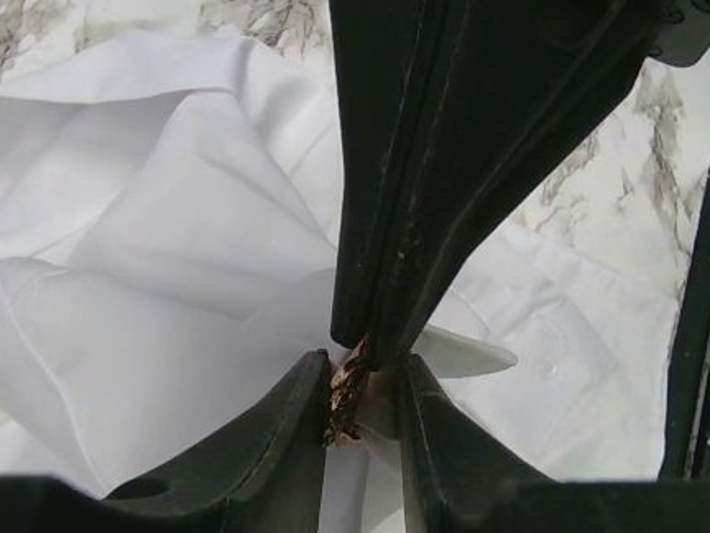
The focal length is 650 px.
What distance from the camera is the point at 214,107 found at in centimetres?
31.1

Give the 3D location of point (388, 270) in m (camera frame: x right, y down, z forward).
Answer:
(0.006, 0.001, 0.113)

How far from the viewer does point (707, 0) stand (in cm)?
10.5

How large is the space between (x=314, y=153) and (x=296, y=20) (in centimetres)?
11.4

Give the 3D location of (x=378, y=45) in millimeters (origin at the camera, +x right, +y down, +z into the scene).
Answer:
(3, -30, 88)

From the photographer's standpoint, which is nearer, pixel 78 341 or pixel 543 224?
pixel 78 341

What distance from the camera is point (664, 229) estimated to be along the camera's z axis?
44.2 centimetres

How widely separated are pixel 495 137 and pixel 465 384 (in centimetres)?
30.0

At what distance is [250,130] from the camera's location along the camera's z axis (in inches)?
11.89

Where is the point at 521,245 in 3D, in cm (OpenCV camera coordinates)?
(10.8, -1.3, 41.2)

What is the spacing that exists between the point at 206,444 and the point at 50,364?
0.412 ft

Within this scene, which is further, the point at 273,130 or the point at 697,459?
the point at 697,459

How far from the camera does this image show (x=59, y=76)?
0.333m

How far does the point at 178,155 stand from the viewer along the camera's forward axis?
0.307 m

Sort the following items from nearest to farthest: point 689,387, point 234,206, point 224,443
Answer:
point 224,443 < point 234,206 < point 689,387

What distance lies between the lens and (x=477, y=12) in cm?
7.7

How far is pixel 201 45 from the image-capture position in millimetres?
360

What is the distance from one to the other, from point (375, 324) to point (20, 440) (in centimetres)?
26.8

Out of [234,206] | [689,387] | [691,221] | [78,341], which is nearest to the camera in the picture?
[78,341]

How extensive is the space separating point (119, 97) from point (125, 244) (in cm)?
8.0

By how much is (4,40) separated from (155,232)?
0.189 metres

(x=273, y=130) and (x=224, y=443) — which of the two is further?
(x=273, y=130)

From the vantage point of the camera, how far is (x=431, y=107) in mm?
90
